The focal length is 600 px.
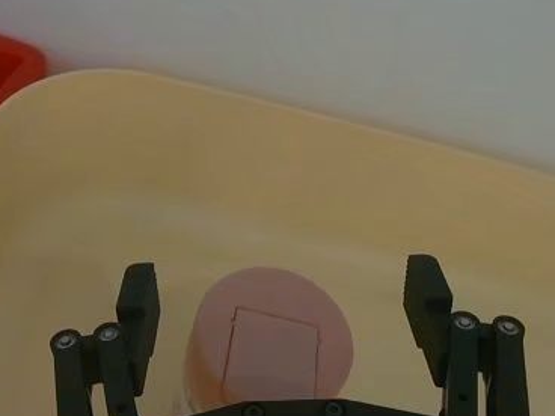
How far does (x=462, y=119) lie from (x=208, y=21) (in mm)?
124

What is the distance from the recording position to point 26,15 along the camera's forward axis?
26.6cm

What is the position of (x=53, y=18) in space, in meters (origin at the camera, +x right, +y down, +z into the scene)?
(-0.105, -0.088, 0.266)

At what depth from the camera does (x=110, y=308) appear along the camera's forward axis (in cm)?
25.9

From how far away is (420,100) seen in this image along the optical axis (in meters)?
0.267

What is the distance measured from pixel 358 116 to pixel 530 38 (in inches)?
3.19

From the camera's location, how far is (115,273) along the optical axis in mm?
271

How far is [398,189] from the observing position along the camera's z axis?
28.2 centimetres

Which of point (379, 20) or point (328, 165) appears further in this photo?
point (328, 165)

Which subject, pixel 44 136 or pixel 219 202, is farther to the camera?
pixel 219 202

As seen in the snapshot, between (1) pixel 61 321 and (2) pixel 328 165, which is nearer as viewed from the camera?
(1) pixel 61 321

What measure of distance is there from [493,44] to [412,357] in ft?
0.469

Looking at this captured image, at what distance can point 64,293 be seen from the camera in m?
0.258

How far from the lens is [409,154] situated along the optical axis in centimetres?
26.8

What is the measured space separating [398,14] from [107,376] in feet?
0.581

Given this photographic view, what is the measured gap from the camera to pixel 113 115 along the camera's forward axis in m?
0.265

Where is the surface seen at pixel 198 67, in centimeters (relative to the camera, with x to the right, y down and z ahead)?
(-3.7, -6.6, 27.2)
